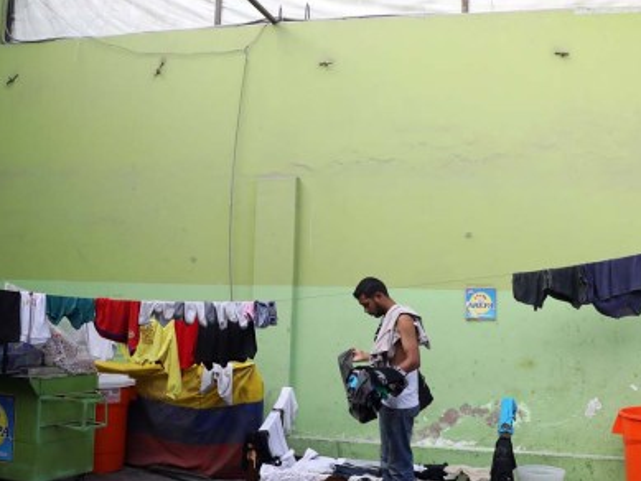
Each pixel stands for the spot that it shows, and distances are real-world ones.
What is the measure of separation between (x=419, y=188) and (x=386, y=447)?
2.95 m

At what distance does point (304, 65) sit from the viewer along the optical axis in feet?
27.5

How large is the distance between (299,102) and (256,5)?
3.54ft

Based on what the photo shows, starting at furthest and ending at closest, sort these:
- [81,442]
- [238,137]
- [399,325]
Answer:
[238,137], [81,442], [399,325]

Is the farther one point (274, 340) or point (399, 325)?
point (274, 340)

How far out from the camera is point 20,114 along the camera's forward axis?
30.3 feet

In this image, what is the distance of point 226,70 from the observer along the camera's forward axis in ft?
28.2

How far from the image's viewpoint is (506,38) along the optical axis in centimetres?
794

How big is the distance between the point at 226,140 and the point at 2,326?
322cm

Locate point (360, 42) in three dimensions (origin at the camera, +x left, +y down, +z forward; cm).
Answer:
(-41, -209, 827)

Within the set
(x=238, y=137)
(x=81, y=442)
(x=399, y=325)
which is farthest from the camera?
(x=238, y=137)

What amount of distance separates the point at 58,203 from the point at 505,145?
5.04m

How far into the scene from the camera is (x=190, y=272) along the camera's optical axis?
27.5 ft

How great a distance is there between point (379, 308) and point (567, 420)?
8.62 feet

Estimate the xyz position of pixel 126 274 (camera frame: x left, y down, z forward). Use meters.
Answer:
(2.17, 0.38, 8.59)

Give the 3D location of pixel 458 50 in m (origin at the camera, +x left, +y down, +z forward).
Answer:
(-1.41, -1.94, 8.02)

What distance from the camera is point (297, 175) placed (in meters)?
8.24

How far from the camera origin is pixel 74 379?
6.92 m

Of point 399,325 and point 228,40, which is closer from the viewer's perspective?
point 399,325

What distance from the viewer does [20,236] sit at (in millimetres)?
9033

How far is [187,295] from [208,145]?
5.46 feet

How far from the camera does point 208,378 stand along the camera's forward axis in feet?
24.5

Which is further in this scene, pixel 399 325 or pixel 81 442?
pixel 81 442
